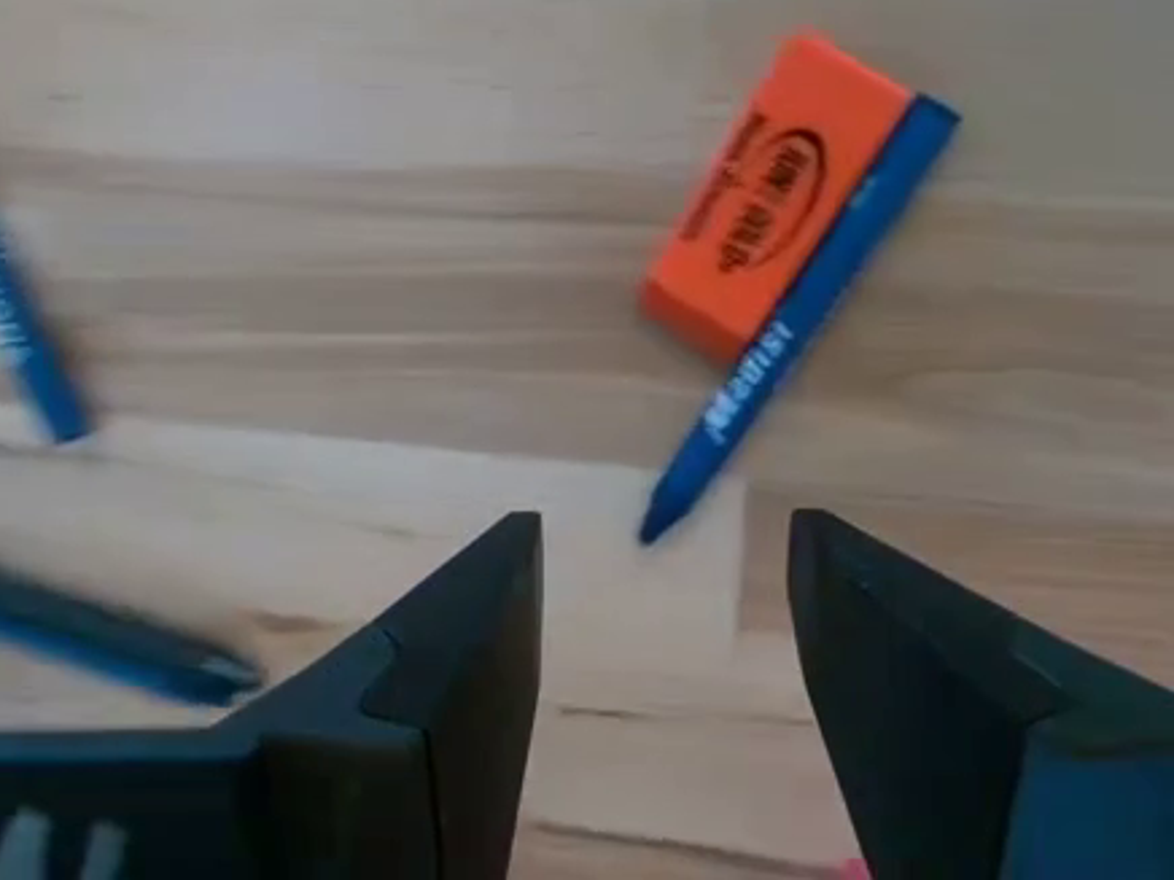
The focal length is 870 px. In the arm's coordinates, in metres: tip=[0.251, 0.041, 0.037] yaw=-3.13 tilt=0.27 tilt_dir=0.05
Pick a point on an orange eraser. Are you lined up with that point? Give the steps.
Orange eraser: pixel (774, 189)
Going straight down, the gripper lands at: (724, 421)
Offset right in the image ≈ 0.005 m
Offset up in the image ≈ 0.039 m
Image right, in the arm's axes = (cos(yaw), sin(yaw)) = (cos(-3.13), sin(-3.13)) = (-1.000, -0.012)
Image up, in the arm's axes = (-sin(yaw), cos(yaw)) = (0.012, -1.000)
Move = offset right × image right + offset up × image up = 0.005 × (-1.000, -0.012) + 0.039 × (0.012, -1.000) = (-0.005, -0.039) m
New position = tip + move = (0.251, 0.041) + (-0.005, -0.039) = (0.246, 0.002) m
Distance to move = √((-0.005)² + (-0.039)²) = 0.039 m
Lined up (within 0.02 m)? 0.039 ≥ 0.02, so no
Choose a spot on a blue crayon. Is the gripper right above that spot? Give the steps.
Blue crayon: pixel (798, 316)
Going straight down, the gripper lands at: (724, 421)
Offset right in the image ≈ 0.010 m
Offset up in the image ≈ 0.020 m
Image right, in the arm's axes = (cos(yaw), sin(yaw)) = (cos(-3.13), sin(-3.13)) = (-1.000, -0.012)
Image up, in the arm's axes = (-sin(yaw), cos(yaw)) = (0.012, -1.000)
Move = offset right × image right + offset up × image up = 0.010 × (-1.000, -0.012) + 0.020 × (0.012, -1.000) = (-0.010, -0.020) m
New position = tip + move = (0.251, 0.041) + (-0.010, -0.020) = (0.241, 0.021) m
Distance to move = √((-0.010)² + (-0.020)²) = 0.022 m
Lined up (within 0.02 m)? 0.022 ≥ 0.02, so no
